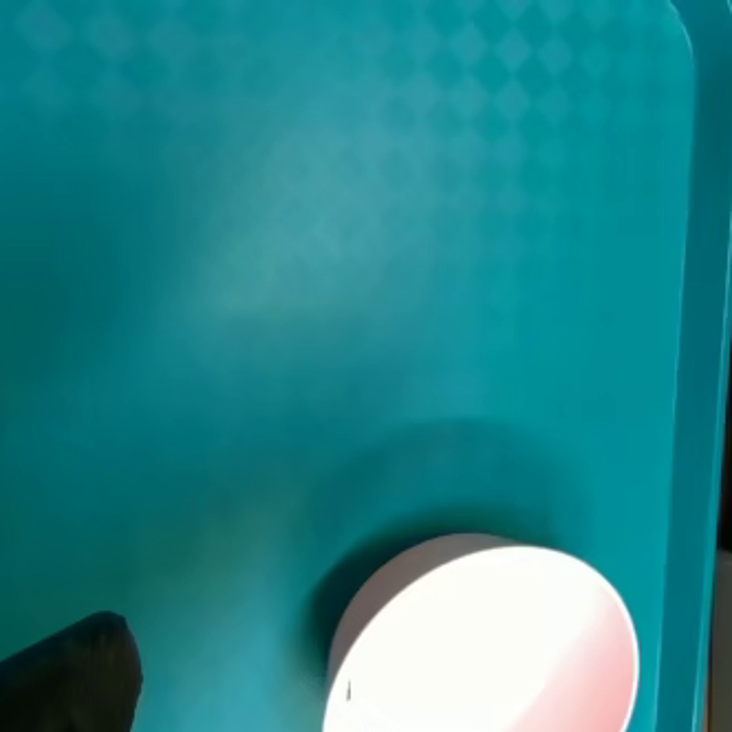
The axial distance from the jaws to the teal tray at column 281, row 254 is 0.17 m.
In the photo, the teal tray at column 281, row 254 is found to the left of the gripper.
